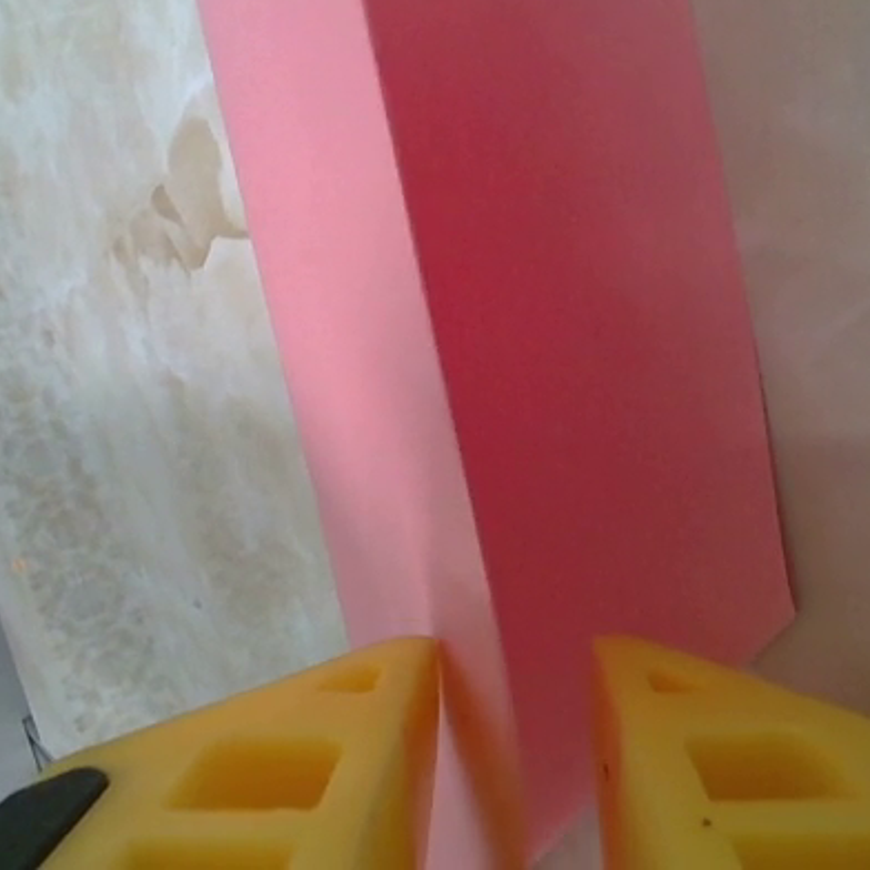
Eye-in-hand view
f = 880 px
Horizontal and vertical move so the jaws point at the pink paper at (x=507, y=302)? No need to be exact.
=> Shift 0 cm to the left and 4 cm up.
